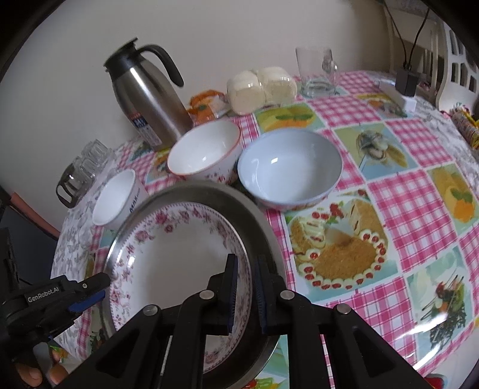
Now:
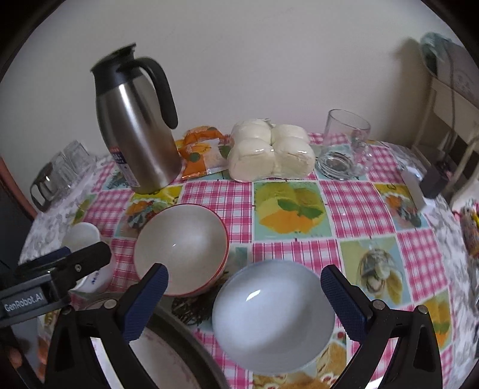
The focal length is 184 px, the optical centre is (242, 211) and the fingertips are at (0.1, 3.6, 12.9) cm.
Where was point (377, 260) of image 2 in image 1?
[371, 138]
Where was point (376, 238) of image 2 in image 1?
[365, 124]
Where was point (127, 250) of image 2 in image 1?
[160, 186]
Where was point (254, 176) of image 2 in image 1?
[253, 108]
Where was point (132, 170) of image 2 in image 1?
[153, 128]
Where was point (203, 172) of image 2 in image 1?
[212, 116]
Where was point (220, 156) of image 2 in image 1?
[223, 103]
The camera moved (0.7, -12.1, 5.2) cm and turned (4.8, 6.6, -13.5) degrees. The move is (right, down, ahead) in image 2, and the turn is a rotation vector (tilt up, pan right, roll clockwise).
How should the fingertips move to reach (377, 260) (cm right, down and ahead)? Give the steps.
Match in image 1: (371, 138)
Lens distortion: too large to triangulate
Depth by eye ≈ 20.8 cm
Right of the camera ≈ 19.5 cm
Down from the camera ≈ 7.2 cm
From the fingertips = (right, down, depth) - fingertips = (19.5, 7.2, 20.8) - (0.1, 3.6, 12.9) = (19.4, 3.6, 7.9) cm
Would the fingertips close on that exact spot? no
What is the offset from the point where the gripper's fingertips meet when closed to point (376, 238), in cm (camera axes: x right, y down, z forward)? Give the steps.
Match in image 1: (365, 124)
Lens distortion: too large to triangulate
Depth by eye ≈ 22.9 cm
Right of the camera ≈ 20.7 cm
Down from the camera ≈ 4.2 cm
From the fingertips = (right, down, depth) - fingertips = (20.7, 4.2, 22.9) - (0.1, 3.6, 12.9) = (20.6, 0.6, 10.0) cm
Would the fingertips close on that exact spot? no
